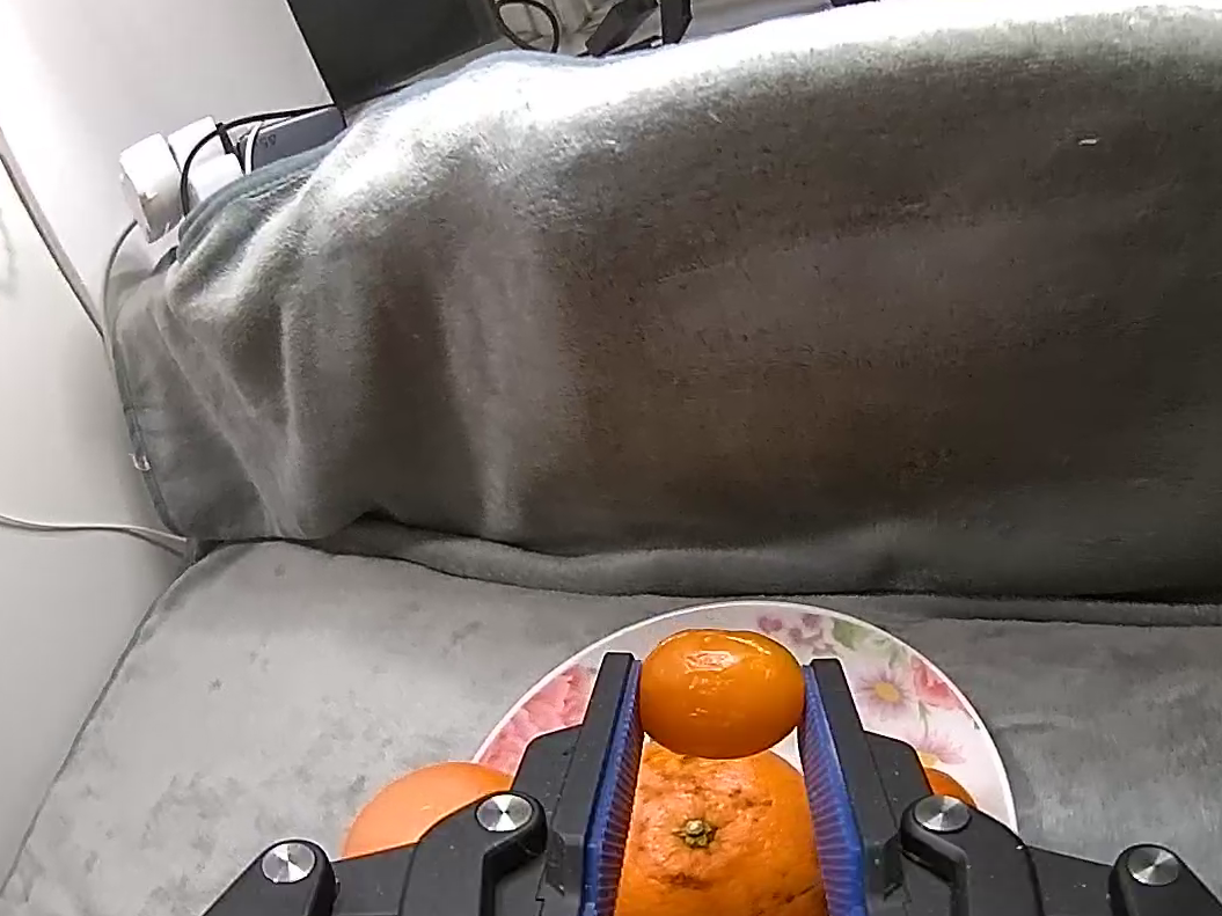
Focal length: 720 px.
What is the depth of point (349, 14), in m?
0.621
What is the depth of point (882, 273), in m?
0.175
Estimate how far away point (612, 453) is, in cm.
25.2
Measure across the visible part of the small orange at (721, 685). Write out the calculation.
Real size ≈ 2.2 cm
Edge pixels: (718, 757), (724, 630)
Apparent size = √((724 − 718)² + (757 − 630)²) = 127 px
